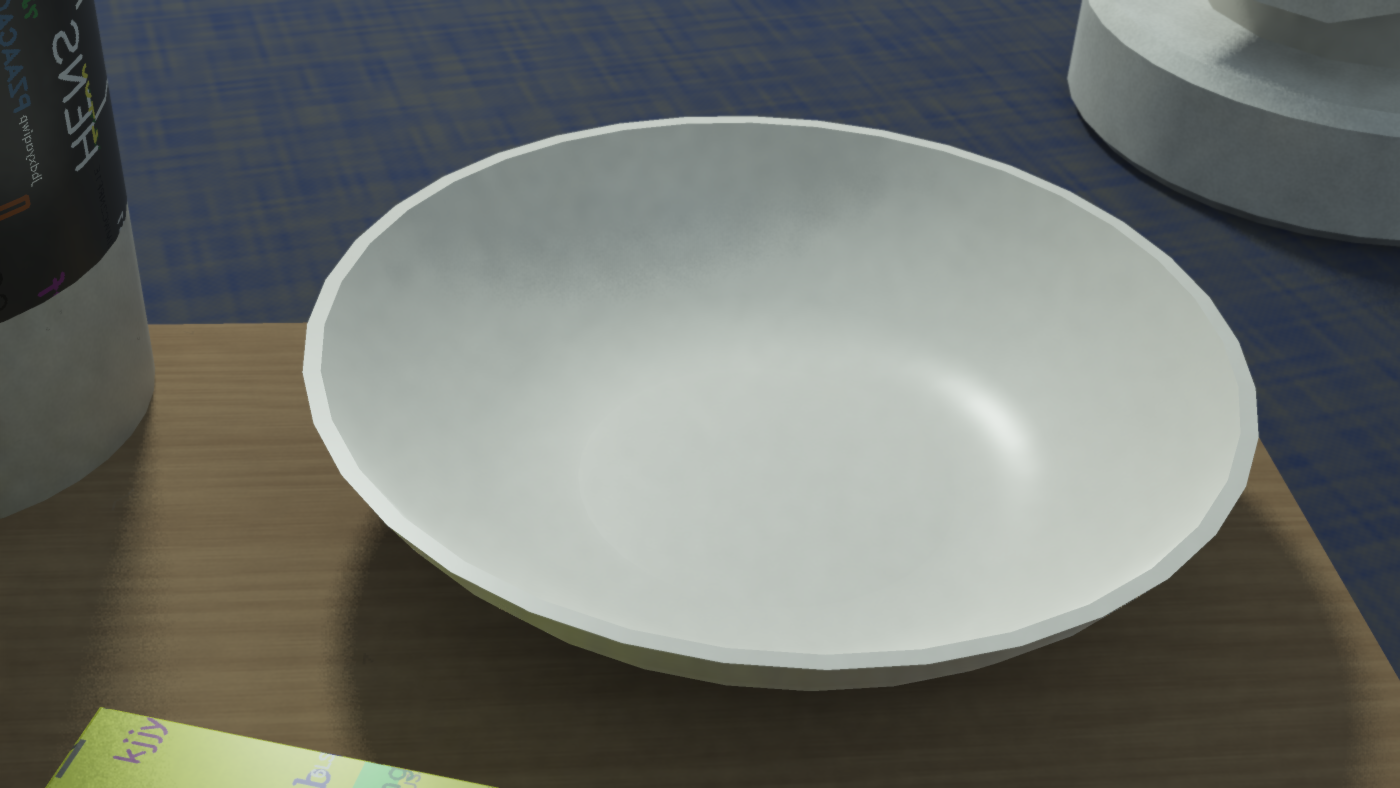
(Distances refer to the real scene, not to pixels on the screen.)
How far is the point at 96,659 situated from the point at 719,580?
10.6 centimetres

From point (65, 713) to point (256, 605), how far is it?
0.120 ft

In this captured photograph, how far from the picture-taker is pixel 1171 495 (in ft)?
0.979

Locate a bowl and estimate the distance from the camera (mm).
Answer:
[780, 399], 351 mm

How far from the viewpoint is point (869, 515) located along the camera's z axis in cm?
32.3

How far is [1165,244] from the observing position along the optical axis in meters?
0.417

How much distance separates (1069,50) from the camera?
0.504 meters

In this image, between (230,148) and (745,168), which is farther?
(230,148)

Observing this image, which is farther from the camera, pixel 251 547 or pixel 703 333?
pixel 703 333

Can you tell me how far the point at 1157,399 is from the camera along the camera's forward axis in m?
0.324

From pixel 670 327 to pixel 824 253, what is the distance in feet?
0.124

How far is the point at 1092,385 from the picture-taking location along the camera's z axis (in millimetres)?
338

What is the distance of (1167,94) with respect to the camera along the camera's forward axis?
42.6 centimetres

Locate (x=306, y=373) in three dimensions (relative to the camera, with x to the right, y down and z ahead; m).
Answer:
(-0.067, -0.003, 0.294)

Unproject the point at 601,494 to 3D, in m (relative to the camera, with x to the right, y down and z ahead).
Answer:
(-0.018, 0.019, 0.324)

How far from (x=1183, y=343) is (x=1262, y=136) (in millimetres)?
110

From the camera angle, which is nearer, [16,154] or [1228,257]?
[16,154]

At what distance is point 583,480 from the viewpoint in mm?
327
